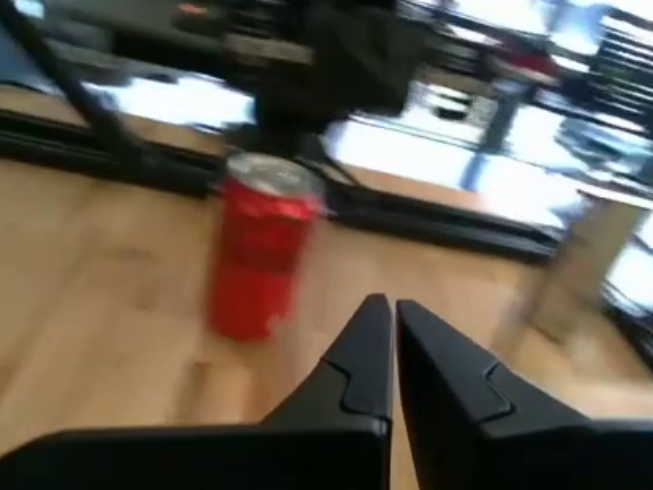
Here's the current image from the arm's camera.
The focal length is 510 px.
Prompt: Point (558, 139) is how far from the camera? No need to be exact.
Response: The depth is 341 cm.

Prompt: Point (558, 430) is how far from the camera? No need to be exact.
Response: The depth is 4 cm.

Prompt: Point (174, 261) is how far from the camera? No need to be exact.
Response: The depth is 44 cm.

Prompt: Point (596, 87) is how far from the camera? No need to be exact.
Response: The depth is 218 cm.

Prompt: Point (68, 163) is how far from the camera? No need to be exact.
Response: The depth is 52 cm.

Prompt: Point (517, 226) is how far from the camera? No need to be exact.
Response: The depth is 64 cm.

